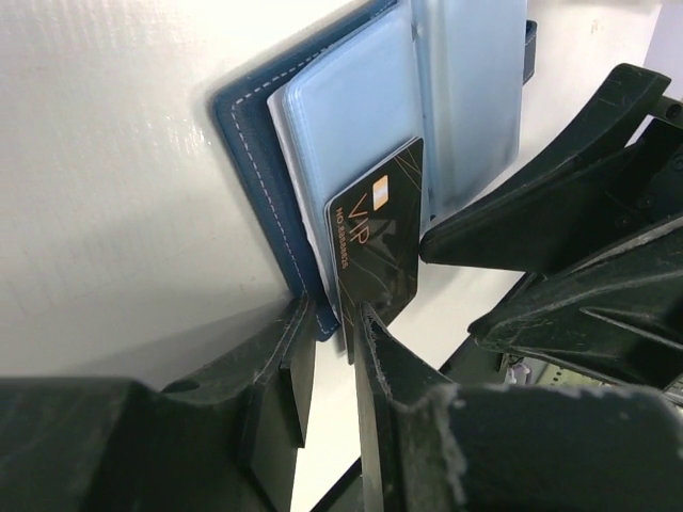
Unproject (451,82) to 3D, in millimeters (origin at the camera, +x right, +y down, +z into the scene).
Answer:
(42, -68, 159)

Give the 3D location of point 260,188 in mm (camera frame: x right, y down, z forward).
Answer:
(-24, -20, 120)

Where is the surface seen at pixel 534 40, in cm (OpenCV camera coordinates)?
(10.6, -12.1, 22.7)

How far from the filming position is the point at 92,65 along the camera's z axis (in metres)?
0.081

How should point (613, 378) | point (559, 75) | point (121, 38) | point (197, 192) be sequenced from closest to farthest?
point (121, 38) < point (197, 192) < point (613, 378) < point (559, 75)

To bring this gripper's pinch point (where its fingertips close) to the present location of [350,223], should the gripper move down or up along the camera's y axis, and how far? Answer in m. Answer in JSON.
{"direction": "up", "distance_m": 0.029}

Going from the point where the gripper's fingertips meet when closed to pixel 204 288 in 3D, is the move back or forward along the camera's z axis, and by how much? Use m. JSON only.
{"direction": "back", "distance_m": 0.029}

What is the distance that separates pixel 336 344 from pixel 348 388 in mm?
34

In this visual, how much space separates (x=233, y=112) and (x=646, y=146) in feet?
0.560

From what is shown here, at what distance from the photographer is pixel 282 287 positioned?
145mm

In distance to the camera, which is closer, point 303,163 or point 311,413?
point 303,163

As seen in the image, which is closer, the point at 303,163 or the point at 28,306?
the point at 28,306

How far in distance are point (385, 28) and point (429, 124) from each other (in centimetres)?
4.3

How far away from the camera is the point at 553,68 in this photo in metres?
0.271

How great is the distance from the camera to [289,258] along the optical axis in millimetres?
139

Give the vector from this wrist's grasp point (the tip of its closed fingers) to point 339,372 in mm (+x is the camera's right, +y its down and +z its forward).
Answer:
(3, 37, 43)

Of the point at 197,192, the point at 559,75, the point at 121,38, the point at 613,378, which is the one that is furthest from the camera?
the point at 559,75

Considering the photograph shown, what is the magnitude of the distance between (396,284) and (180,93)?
12.1 centimetres

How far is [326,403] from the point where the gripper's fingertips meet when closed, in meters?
0.067

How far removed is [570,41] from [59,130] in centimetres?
31.5

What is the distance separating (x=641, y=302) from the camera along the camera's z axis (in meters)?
0.146

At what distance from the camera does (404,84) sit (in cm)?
14.6

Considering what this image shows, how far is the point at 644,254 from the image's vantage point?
14.1 centimetres

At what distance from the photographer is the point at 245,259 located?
12.9cm

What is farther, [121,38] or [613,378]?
[613,378]

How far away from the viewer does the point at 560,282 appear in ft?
0.481

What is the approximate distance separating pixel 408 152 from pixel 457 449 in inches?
5.48
